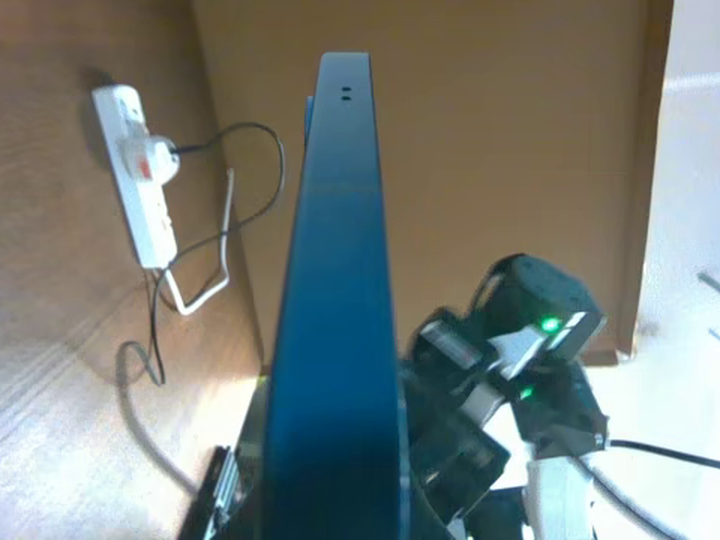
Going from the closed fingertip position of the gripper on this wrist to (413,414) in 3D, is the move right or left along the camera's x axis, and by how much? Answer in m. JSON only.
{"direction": "right", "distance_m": 0.034}

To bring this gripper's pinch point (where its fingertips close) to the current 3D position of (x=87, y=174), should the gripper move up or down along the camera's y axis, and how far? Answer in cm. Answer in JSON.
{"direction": "up", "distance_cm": 13.0}

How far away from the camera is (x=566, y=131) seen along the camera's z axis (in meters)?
0.89

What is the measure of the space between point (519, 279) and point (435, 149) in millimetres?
630

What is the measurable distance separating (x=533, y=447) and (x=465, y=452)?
110 mm

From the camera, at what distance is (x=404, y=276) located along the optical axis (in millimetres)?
1012

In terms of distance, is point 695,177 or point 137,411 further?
point 695,177

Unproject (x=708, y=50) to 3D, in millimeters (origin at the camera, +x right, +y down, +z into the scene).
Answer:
(1666, -1051, 2339)

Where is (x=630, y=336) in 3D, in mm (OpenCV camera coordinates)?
(568, 140, 1027)

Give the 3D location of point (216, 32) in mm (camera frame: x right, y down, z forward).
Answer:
(-252, -419, 849)

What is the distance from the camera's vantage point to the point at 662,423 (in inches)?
122.72

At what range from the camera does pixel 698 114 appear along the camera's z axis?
8.053 feet

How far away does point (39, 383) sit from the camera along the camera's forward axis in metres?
0.39

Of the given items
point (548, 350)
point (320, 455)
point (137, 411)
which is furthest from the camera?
point (137, 411)

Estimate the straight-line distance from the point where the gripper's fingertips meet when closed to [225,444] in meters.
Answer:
0.79

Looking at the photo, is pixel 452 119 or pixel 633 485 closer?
pixel 452 119

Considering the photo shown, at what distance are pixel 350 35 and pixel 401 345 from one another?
629mm

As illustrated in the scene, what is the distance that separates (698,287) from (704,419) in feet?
3.02

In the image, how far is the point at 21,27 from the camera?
40.5 cm

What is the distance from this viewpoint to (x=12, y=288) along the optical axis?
0.37 metres

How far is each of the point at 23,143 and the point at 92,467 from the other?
0.30 meters

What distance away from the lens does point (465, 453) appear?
11.15 inches

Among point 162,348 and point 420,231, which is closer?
point 162,348

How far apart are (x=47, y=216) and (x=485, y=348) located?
1.267 feet

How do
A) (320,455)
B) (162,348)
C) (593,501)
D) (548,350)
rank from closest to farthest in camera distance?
(320,455), (548,350), (593,501), (162,348)

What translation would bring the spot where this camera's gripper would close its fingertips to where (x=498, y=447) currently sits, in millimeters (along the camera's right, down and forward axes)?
(86, 72, 196)

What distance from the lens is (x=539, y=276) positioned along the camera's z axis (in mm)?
330
